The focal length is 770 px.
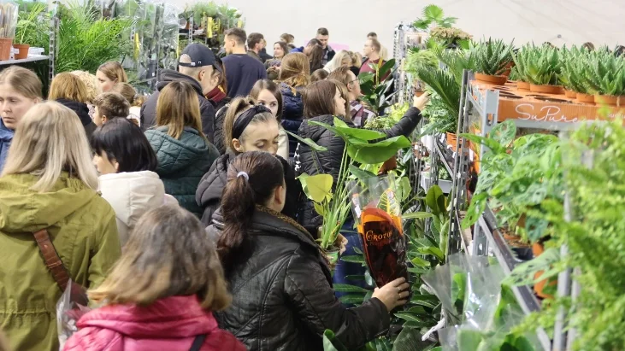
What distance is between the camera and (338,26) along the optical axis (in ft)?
53.7

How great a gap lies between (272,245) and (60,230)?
2.20 feet

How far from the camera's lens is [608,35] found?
14.6m

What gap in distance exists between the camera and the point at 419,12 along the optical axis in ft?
52.3

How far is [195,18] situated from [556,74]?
805 cm

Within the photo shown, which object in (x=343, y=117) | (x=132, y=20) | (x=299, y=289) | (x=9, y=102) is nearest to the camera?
(x=299, y=289)

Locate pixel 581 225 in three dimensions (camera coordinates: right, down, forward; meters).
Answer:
(0.35, 0.06, 1.00)

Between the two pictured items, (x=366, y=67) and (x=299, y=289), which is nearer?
(x=299, y=289)

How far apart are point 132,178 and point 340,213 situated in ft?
3.85

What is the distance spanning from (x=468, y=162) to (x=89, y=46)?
4.79 meters

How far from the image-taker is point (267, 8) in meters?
16.7

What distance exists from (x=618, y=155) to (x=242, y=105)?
2.67 m

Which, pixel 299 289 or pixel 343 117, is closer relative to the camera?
pixel 299 289

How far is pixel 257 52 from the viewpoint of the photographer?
9320 millimetres

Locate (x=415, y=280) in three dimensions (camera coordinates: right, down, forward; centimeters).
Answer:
(48, 49, 360)

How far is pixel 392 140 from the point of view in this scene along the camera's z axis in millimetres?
3234

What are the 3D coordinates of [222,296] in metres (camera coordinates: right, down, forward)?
(-0.21, 0.28, 1.79)

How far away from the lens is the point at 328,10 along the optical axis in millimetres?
16438

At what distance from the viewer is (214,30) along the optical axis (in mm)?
10172

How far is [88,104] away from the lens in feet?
15.6

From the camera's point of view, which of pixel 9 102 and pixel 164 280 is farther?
pixel 9 102

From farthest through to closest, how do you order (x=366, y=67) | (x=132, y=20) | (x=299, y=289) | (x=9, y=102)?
(x=366, y=67) > (x=132, y=20) > (x=9, y=102) > (x=299, y=289)

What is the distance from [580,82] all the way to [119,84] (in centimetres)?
361
